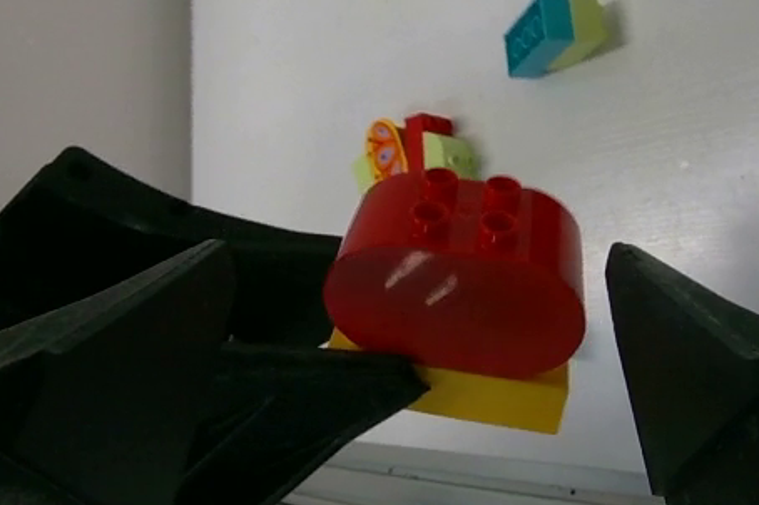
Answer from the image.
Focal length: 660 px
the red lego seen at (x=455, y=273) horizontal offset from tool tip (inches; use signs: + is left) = -0.3
